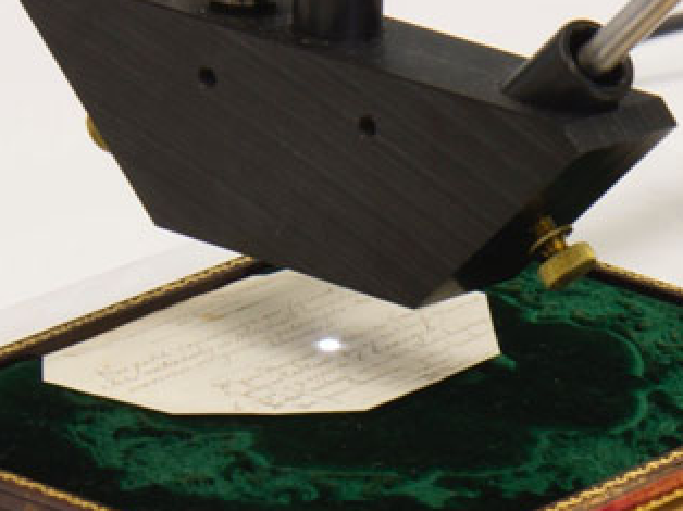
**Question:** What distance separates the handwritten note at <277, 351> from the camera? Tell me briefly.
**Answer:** It's 0.921 m away.

